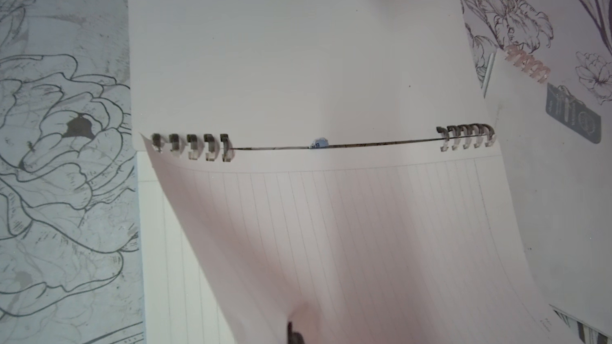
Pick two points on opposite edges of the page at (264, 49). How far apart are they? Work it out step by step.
Actual size: about 27.1 cm
Edge pixels: (130, 51), (468, 46)
Size in pixels = sqrt((468 - 130)^2 + (51 - 46)^2) = 338 px
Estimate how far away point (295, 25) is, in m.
0.20
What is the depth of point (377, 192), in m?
0.19
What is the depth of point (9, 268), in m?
0.14
